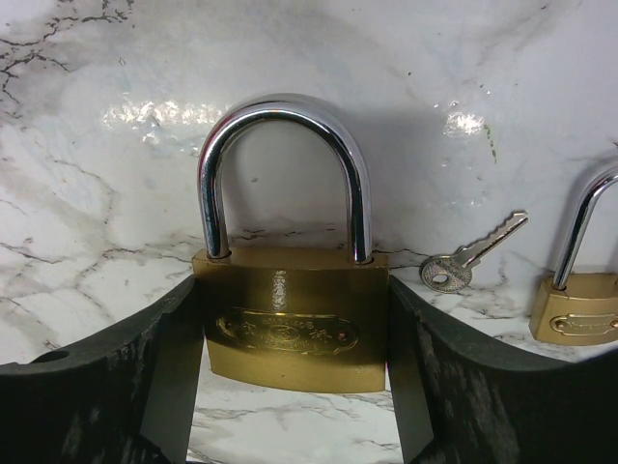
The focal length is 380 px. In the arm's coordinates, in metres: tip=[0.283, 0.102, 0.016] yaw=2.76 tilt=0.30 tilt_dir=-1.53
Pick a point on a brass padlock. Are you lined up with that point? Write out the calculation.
Brass padlock: pixel (294, 319)
Going straight down, the gripper lands at: (296, 284)
Error right in the picture ≈ 0.004 m
Error up in the picture ≈ 0.007 m (measured in the arm's xy plane; from this camera angle, the point appears below the landing spot)
Picture right, in the arm's axes = (cos(yaw), sin(yaw)) = (cos(2.76), sin(2.76)) = (-0.928, 0.372)
Picture up, in the arm's axes = (-sin(yaw), cos(yaw)) = (-0.372, -0.928)
Move = error right × picture right + error up × picture up = 0.004 × (-0.928, 0.372) + 0.007 × (-0.372, -0.928) = (-0.006, -0.005) m
New position = tip + move = (0.283, 0.102) + (-0.006, -0.005) = (0.277, 0.097) m
Distance to move = √((-0.006)² + (-0.005)²) = 0.008 m
Lined up (within 0.02 m)? 0.008 < 0.02, so yes
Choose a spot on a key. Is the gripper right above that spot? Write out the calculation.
Key: pixel (447, 275)
Going straight down, the gripper lands at: (296, 284)
Error right in the picture ≈ 0.058 m
Error up in the picture ≈ 0.005 m
Picture right, in the arm's axes = (cos(yaw), sin(yaw)) = (cos(2.76), sin(2.76)) = (-0.928, 0.372)
Picture up, in the arm's axes = (-sin(yaw), cos(yaw)) = (-0.372, -0.928)
Move = error right × picture right + error up × picture up = 0.058 × (-0.928, 0.372) + 0.005 × (-0.372, -0.928) = (-0.056, 0.017) m
New position = tip + move = (0.283, 0.102) + (-0.056, 0.017) = (0.227, 0.119) m
Distance to move = √((-0.056)² + 0.017²) = 0.059 m
Lined up (within 0.02 m)? 0.059 ≥ 0.02, so no
